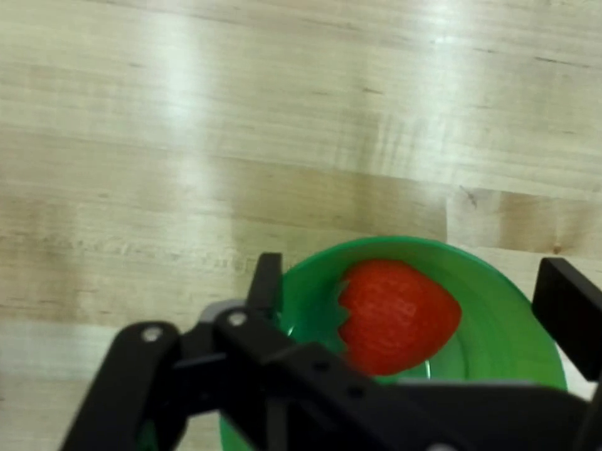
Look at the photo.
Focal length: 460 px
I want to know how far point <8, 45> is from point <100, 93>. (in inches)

approx 1.4 inches

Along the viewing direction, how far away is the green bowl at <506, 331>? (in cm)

I'd say 18.3 centimetres.

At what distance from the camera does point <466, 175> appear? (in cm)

That's 19.9 centimetres.

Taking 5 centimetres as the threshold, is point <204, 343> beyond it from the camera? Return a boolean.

true

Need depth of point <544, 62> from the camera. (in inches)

Looks like 7.5 inches.

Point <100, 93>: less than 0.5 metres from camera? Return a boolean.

true

